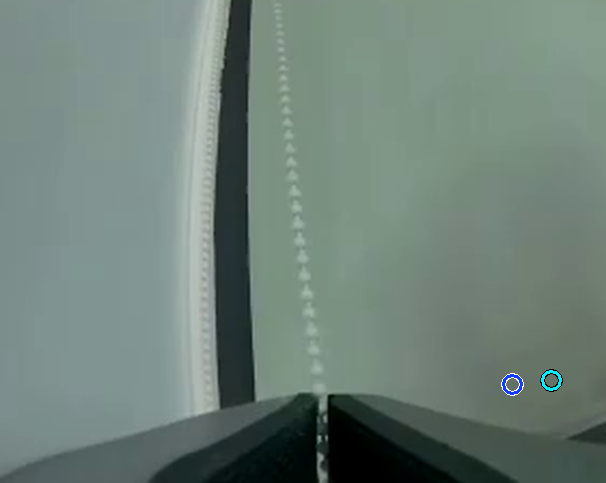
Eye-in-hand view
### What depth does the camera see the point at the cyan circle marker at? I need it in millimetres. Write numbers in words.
One hundred eighty-five millimetres

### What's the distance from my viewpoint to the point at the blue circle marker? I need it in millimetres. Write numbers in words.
One hundred eighty-six millimetres

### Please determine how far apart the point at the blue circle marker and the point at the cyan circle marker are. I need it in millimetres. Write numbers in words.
Thirty-three millimetres

